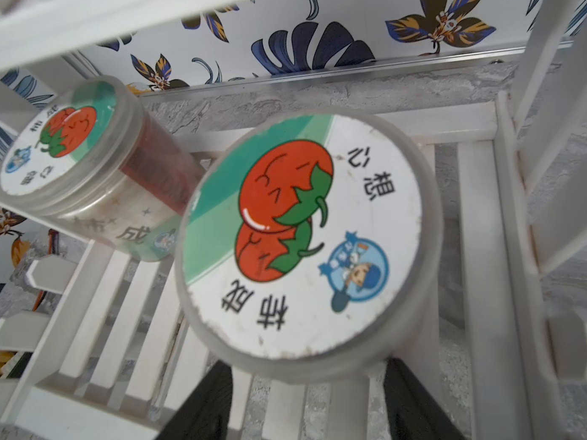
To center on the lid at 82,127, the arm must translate left.
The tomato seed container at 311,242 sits 4 cm from the gripper's fingertips.
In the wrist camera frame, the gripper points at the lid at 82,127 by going up.
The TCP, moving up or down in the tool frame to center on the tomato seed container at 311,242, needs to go 4 cm up.
